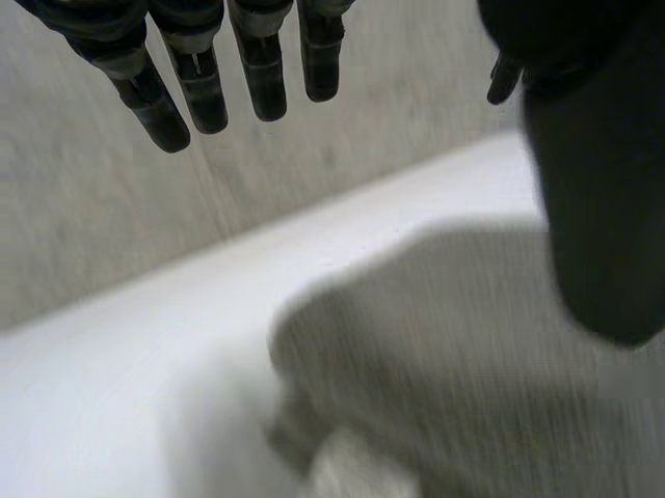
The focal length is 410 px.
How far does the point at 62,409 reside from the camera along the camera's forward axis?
0.336 meters

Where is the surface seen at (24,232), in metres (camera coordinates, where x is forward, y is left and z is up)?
(0.521, 0.399, 0.025)

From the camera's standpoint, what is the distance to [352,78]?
70.8 centimetres

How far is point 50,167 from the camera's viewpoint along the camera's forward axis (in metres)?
0.522

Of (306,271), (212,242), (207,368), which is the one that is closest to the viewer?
(207,368)

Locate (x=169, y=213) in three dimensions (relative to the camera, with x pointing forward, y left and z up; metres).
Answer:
(0.603, 0.242, 0.058)

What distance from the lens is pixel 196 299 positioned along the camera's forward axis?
18.61 inches

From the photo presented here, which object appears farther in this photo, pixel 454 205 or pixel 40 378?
pixel 454 205

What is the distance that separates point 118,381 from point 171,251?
0.289 meters

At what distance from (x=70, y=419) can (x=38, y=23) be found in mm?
469

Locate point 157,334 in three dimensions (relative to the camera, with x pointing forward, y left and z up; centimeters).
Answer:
(41.7, 18.1, -8.5)

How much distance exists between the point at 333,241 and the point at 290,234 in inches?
3.71

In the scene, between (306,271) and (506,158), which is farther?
(506,158)

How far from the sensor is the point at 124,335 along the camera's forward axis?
0.434m

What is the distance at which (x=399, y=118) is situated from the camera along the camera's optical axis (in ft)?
2.525

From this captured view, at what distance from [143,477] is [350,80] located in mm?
648

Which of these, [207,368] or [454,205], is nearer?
[207,368]

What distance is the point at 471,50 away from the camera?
2.701ft

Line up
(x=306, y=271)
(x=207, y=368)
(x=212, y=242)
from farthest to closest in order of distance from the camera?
(x=212, y=242) > (x=306, y=271) > (x=207, y=368)

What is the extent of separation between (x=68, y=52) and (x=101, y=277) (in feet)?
0.969

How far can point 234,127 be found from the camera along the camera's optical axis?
626mm

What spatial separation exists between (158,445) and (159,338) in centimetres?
14.5

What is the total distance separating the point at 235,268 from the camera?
1.746ft
